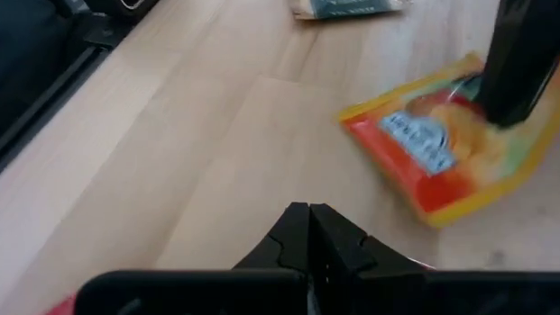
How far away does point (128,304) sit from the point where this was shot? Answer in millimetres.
36 mm
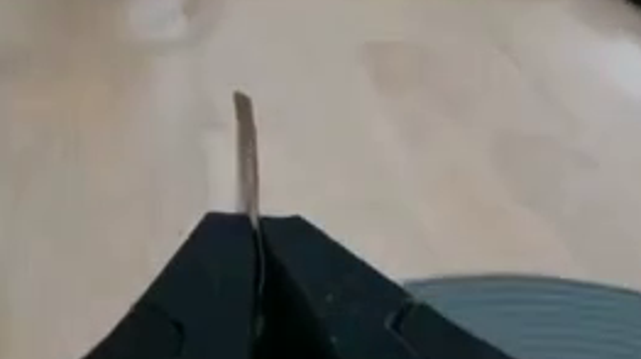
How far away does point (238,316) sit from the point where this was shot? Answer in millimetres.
74 mm
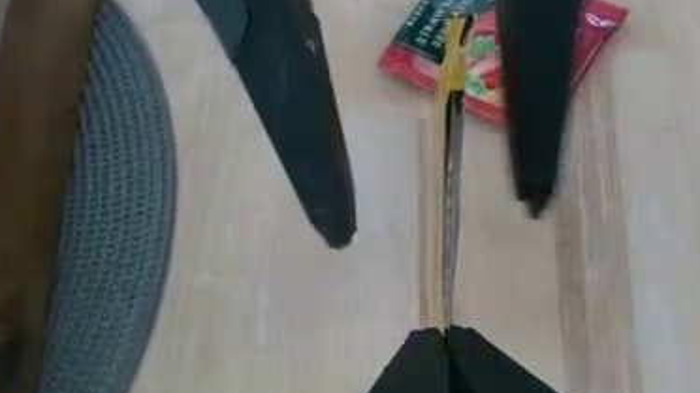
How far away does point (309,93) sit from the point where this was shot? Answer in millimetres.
99 mm
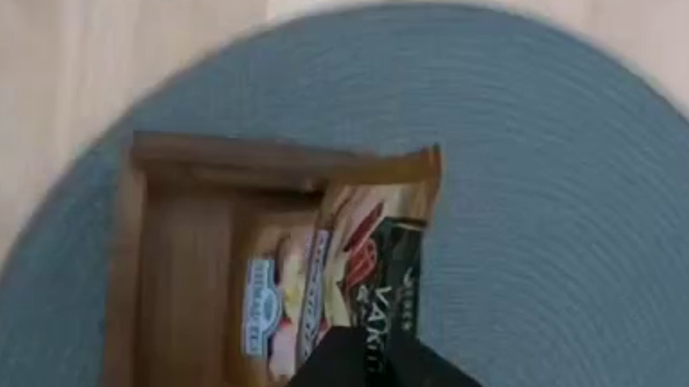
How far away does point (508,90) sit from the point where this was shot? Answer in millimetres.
254 mm
